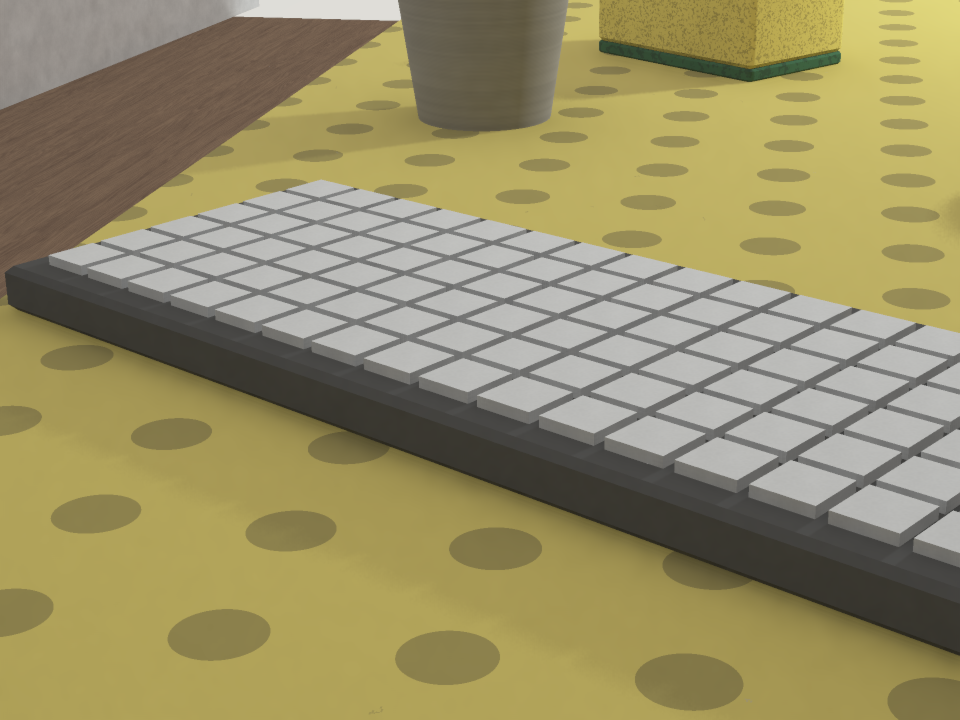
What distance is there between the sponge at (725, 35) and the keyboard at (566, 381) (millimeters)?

Approximately 439 mm.

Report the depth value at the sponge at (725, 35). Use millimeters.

That's 815 mm.

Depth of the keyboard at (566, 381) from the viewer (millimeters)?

Somewhere near 416 mm.

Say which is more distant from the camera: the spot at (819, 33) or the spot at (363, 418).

The spot at (819, 33) is more distant.

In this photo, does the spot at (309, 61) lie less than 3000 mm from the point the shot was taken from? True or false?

False.

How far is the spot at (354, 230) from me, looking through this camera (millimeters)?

It's 535 mm away.

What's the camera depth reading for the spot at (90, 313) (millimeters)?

The spot at (90, 313) sits about 491 mm away.

